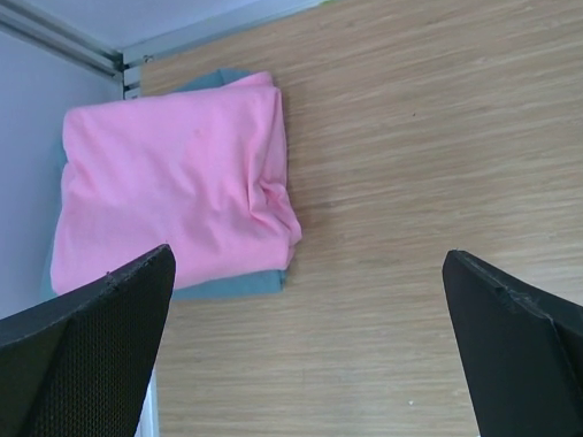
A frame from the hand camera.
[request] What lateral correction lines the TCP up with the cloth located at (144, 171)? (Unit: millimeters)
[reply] Looks like 161 millimeters left.
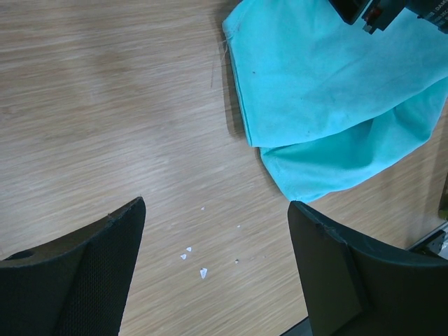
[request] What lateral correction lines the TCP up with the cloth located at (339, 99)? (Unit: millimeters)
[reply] Looks like 130 millimeters right.
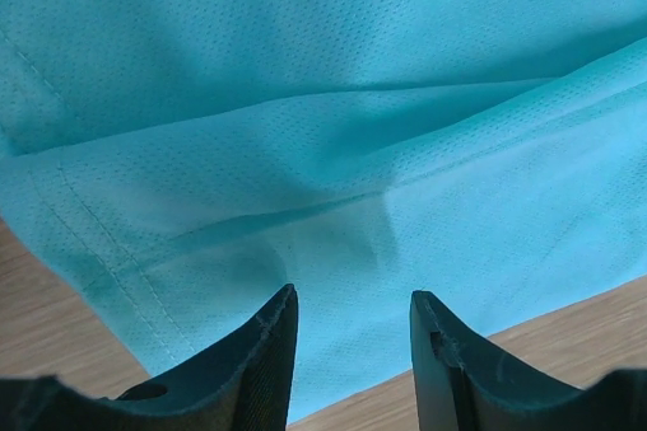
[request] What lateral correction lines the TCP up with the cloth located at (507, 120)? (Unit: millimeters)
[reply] Looks like 42 millimeters right.
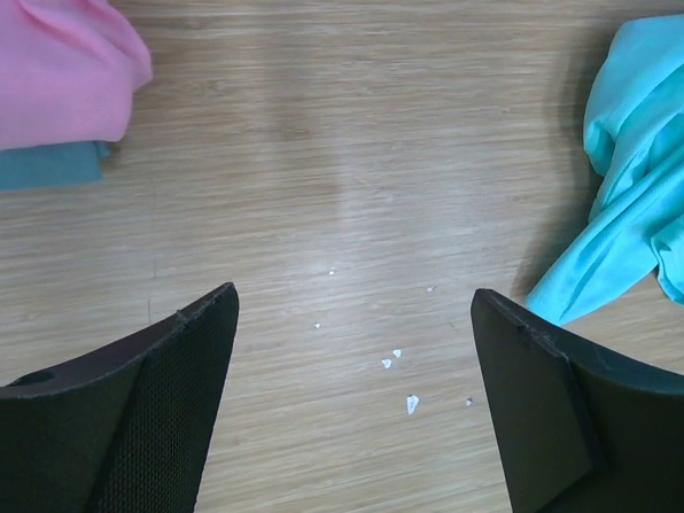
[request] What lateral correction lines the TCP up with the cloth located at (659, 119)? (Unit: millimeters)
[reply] Looks like 178 millimeters right.
